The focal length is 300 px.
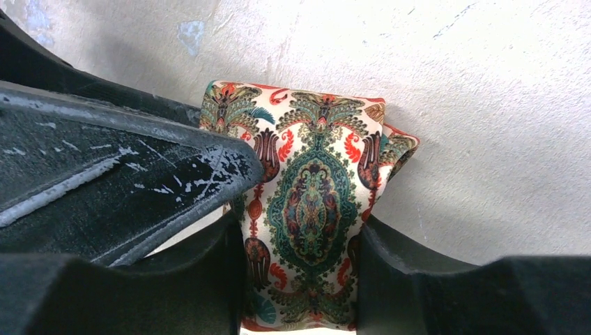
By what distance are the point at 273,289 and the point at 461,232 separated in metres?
0.094

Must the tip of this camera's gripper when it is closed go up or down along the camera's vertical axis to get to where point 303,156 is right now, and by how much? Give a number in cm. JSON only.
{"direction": "up", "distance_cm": 2.1}

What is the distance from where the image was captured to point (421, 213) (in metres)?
0.147

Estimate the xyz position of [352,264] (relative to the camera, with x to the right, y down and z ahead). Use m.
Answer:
(0.018, 0.032, 0.107)

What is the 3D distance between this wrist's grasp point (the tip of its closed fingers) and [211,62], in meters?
0.086

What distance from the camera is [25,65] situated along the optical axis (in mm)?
128

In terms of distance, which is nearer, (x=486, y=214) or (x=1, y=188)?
(x=1, y=188)

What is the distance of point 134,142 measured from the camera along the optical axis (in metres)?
0.072

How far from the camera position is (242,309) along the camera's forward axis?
4.59 inches

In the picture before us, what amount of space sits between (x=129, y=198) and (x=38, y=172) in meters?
0.018

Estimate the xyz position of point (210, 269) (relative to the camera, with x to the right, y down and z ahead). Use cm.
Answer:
(-2.5, 2.6, 8.2)

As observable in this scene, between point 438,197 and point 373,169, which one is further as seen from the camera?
point 438,197

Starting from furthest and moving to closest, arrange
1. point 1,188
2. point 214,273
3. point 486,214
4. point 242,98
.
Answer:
point 486,214
point 242,98
point 214,273
point 1,188

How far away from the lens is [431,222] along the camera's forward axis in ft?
0.481

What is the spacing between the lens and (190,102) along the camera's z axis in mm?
168

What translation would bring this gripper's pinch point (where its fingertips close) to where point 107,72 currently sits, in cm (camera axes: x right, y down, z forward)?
(-11.4, -7.5, 2.9)

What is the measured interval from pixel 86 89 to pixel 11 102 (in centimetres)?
9.1

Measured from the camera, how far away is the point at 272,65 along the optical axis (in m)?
0.149

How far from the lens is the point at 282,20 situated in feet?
0.468

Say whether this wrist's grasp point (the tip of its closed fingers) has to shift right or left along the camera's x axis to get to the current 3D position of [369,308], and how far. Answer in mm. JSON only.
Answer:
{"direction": "right", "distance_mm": 24}

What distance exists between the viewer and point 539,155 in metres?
0.127

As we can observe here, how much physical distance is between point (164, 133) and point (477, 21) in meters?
0.126

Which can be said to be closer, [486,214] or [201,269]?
[201,269]

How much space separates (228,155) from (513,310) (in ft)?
0.221

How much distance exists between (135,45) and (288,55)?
0.300 ft

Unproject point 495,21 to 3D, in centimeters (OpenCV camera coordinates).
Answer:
(7.8, -6.0, 12.0)

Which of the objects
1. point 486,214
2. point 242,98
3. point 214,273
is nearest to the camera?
point 214,273
